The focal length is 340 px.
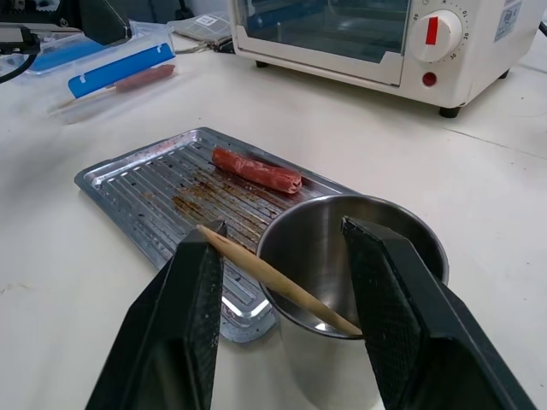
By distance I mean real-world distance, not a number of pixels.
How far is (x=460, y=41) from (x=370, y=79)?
88 mm

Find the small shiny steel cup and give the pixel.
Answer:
[342, 257]

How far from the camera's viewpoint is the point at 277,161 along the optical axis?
303 millimetres

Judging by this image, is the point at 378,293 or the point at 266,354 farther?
the point at 266,354

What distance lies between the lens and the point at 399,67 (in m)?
0.326

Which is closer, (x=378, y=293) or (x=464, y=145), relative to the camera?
(x=378, y=293)

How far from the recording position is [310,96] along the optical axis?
1.400 feet

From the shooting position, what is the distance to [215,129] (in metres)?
0.379

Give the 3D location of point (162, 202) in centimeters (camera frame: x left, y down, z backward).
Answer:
(8.3, -0.1, -27.3)

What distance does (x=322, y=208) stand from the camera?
15.1 cm

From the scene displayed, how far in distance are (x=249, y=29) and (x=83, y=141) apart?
262 millimetres

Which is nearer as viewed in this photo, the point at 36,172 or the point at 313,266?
the point at 313,266

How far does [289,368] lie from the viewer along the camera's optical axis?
172mm

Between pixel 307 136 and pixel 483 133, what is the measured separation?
0.171 meters

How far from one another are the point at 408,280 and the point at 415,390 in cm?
2.0

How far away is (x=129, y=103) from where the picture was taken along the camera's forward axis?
1.561 feet

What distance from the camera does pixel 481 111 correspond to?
1.162 feet

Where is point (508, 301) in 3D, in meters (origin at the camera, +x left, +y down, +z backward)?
(-0.139, 0.056, -0.189)
